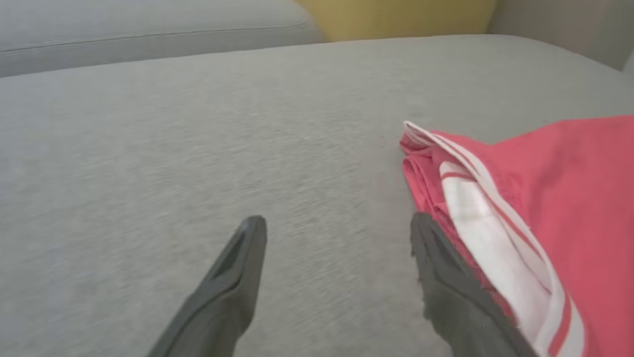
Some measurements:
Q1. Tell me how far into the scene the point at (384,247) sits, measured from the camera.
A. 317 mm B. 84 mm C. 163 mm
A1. C

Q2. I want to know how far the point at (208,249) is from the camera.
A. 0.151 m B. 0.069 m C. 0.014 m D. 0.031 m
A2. A

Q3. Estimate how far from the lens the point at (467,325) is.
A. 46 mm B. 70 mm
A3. B

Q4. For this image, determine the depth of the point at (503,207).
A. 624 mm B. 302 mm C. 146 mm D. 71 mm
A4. C

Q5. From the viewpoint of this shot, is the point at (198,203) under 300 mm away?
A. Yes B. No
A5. A

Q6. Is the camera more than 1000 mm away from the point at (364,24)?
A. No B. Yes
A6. A

